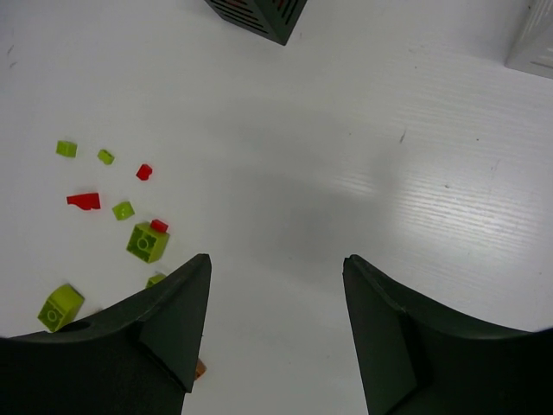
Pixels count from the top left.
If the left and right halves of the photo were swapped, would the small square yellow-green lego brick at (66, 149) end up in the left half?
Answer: no
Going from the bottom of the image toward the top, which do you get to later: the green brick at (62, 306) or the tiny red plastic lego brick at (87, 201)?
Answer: the tiny red plastic lego brick
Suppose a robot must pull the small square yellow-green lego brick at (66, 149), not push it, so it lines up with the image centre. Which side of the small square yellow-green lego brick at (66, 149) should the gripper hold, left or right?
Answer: right
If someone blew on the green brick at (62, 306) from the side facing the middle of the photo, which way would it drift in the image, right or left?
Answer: left
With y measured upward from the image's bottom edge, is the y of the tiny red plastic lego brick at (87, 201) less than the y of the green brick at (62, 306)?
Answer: no
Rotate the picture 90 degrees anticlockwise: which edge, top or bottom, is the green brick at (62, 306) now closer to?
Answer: bottom
